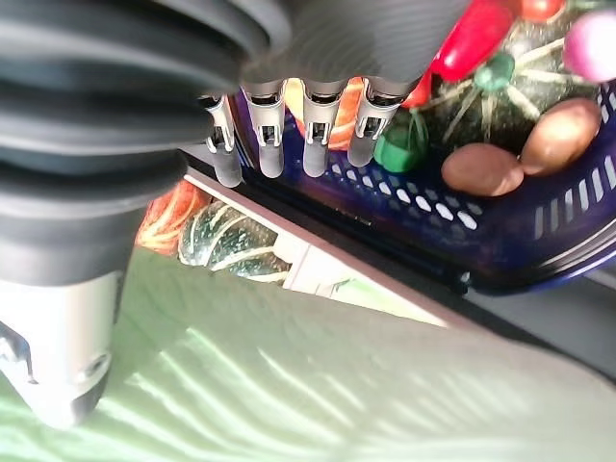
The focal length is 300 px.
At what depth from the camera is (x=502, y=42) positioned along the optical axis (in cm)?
35.0

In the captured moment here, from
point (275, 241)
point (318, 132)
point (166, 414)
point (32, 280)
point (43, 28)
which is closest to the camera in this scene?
point (43, 28)

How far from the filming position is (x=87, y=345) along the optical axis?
7.6cm

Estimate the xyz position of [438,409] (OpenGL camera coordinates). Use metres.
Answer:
(0.056, -0.063, -0.117)

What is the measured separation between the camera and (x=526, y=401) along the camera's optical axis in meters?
0.120

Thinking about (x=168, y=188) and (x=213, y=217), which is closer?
(x=168, y=188)

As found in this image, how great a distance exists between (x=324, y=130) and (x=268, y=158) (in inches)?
1.51

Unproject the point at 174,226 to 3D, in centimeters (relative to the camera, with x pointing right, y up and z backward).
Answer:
(-18.4, 2.8, -47.7)

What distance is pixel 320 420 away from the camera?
0.358 ft

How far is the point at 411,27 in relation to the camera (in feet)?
0.248

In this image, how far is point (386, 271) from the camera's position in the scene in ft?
1.124

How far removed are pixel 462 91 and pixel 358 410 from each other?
16.97 inches

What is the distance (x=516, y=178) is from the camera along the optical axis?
0.393 metres

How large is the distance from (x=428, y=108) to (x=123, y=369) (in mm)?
457

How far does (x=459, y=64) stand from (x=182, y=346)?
41.5cm

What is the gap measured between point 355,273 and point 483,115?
278 mm

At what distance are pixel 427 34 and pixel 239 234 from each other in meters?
0.355

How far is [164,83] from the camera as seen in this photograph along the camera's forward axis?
0.050 metres

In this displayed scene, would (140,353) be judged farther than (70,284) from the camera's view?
Yes

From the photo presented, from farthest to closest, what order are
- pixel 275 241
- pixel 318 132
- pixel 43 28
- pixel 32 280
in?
pixel 275 241, pixel 318 132, pixel 32 280, pixel 43 28

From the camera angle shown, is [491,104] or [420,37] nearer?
[420,37]

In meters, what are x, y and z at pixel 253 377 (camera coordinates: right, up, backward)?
(-0.014, -0.049, -0.112)

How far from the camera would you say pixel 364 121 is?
0.142 m
